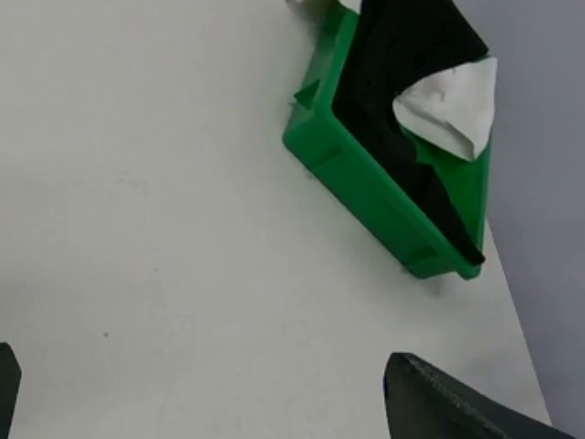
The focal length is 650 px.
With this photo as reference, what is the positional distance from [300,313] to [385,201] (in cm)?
14.3

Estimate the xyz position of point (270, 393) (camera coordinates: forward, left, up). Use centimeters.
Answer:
(47.8, 1.6, -13.1)

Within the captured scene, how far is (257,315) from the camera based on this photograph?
49.6 centimetres

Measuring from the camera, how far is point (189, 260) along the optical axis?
1.520ft

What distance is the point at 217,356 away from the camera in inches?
17.78

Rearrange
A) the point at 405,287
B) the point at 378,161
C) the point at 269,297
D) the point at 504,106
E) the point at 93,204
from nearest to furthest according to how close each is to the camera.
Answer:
the point at 93,204 < the point at 269,297 < the point at 378,161 < the point at 405,287 < the point at 504,106

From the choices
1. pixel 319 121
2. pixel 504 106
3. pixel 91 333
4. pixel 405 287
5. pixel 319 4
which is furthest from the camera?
pixel 504 106

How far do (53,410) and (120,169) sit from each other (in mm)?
174

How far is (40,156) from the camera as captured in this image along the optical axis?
0.40m

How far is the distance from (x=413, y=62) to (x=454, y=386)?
625 mm

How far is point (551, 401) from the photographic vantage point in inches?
33.85

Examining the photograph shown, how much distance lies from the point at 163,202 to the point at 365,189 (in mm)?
212

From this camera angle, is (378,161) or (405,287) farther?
(405,287)

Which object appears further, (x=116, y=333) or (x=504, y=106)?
(x=504, y=106)

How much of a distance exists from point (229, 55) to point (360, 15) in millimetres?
144

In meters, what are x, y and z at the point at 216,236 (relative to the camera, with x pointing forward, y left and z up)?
(0.493, 0.058, -0.013)

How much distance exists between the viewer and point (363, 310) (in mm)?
603

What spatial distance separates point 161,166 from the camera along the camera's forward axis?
0.48 meters

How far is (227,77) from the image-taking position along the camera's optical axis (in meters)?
0.57

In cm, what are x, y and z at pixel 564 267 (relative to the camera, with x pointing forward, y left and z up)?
(85.6, -34.2, -6.3)

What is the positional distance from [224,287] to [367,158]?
0.588ft

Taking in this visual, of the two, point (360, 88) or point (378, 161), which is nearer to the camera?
point (378, 161)

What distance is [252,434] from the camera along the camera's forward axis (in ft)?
1.48
